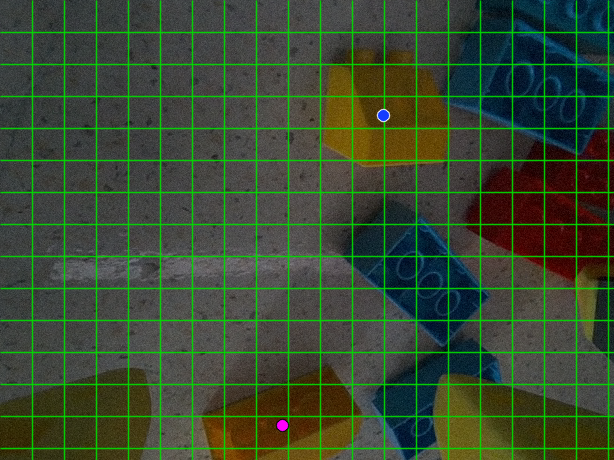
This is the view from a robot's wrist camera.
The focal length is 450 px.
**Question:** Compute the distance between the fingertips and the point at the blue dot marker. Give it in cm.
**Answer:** 8.9

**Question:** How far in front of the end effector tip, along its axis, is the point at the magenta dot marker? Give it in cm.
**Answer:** 6.3

